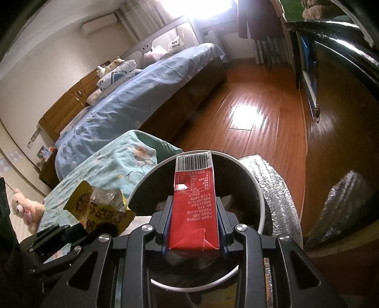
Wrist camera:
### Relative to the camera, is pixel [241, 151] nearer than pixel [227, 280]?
No.

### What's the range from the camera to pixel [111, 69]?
Around 1374 mm.

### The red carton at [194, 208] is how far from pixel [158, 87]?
Around 863 mm.

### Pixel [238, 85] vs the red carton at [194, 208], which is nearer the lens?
The red carton at [194, 208].

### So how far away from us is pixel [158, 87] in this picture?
Around 779 mm.

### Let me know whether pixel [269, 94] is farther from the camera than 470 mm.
Yes.

